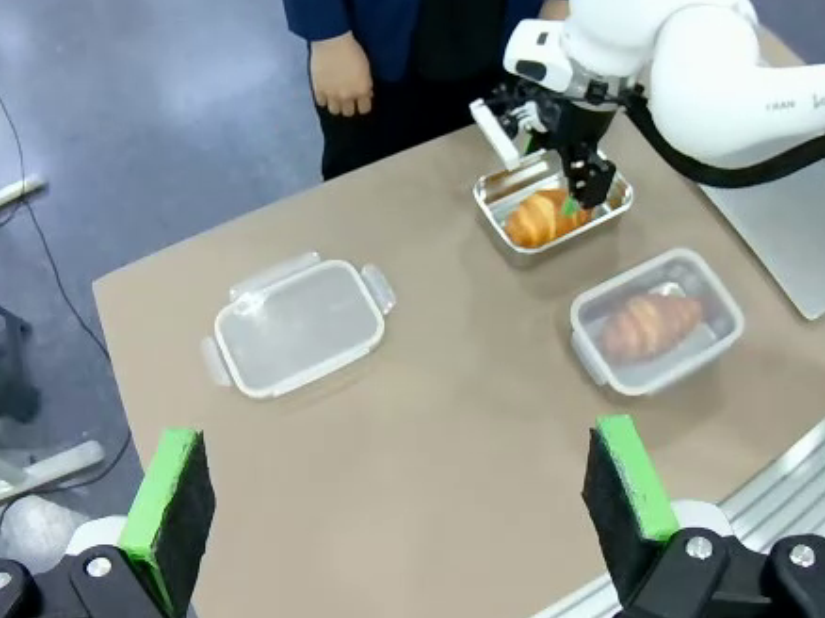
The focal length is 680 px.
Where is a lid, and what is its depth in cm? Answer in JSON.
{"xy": [690, 321], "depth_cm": 76.4}
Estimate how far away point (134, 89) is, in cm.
230.2
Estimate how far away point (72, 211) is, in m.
2.02
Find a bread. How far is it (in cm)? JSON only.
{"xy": [535, 223], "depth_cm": 81.9}
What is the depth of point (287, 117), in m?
2.18
